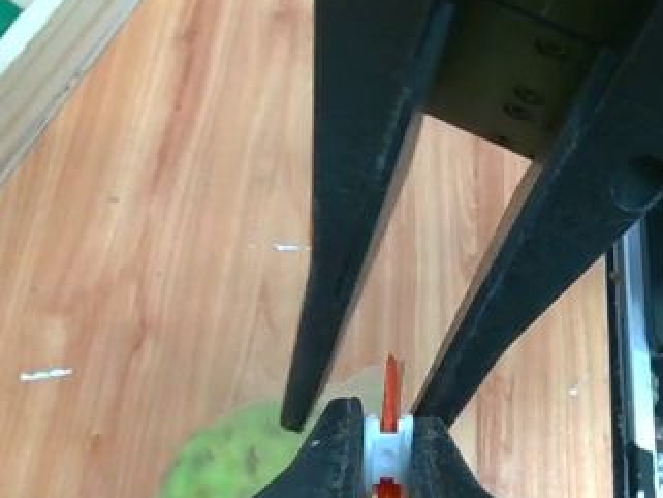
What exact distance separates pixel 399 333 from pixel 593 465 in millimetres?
121

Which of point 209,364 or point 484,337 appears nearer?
point 484,337

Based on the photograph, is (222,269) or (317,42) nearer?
(317,42)

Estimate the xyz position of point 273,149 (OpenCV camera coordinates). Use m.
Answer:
(-0.033, -0.057, 0.487)

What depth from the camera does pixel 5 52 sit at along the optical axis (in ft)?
1.510

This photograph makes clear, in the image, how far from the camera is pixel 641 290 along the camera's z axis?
0.431 metres

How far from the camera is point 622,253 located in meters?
0.445

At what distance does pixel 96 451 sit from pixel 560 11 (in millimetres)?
344

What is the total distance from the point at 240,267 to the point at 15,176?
0.146 metres

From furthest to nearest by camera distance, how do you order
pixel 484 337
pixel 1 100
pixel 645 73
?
pixel 1 100, pixel 484 337, pixel 645 73

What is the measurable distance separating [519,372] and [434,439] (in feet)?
1.000

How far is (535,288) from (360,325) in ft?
0.984

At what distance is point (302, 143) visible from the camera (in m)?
0.488

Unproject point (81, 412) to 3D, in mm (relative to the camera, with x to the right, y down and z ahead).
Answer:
(-127, 84, 415)

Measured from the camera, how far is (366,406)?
1.345 feet

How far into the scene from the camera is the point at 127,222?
0.468 m

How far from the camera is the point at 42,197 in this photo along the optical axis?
1.568ft

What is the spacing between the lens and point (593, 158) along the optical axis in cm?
12.0

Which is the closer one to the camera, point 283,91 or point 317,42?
point 317,42

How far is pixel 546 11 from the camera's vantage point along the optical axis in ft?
0.437

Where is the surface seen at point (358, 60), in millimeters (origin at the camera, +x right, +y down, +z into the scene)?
(4, -28, 123)

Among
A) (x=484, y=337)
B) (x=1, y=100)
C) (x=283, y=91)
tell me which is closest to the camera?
(x=484, y=337)

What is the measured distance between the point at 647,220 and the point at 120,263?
293mm
